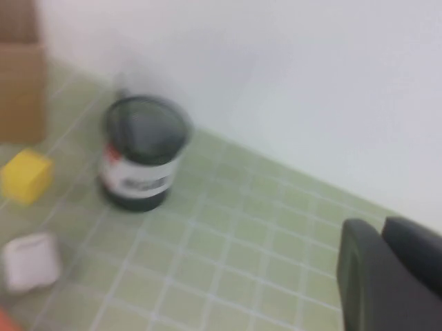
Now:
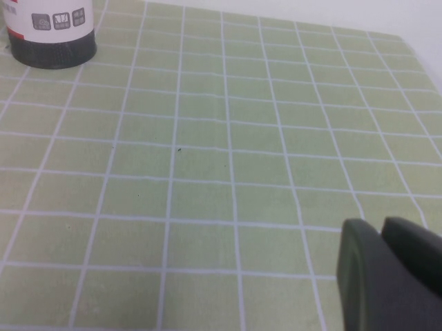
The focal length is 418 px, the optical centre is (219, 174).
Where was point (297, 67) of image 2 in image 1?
[320, 280]
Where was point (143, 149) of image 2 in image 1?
out of view
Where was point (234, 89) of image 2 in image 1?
[258, 304]
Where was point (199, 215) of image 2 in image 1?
out of view
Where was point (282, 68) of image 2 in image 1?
[307, 279]
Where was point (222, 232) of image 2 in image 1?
out of view
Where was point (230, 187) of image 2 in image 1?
out of view
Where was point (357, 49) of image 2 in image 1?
hidden
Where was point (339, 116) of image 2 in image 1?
out of view
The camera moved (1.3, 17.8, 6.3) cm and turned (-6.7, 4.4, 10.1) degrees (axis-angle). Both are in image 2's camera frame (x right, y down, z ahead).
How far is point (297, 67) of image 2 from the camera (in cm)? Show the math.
Same point in image 1: (320, 280)
Lens distortion: small
With the camera's turn undone = (320, 280) rotated by (6.7, -4.4, -10.1) degrees = (297, 212)
Disparity in y = 212 - 67 = 145 px
Pixels from centre = 212 - 174 = 38 px
Depth = (focal length × move down - pixels from centre × move ahead) / disparity = (418 × 17.8 - 38 × 6.3) / 145 = (7440.4 - 239.4) / 145 = 7201 / 145 = 49.7 cm
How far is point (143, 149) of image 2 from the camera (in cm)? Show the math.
Same point in image 1: out of view, so can't triangulate
Estimated depth ≈ 35.3 cm
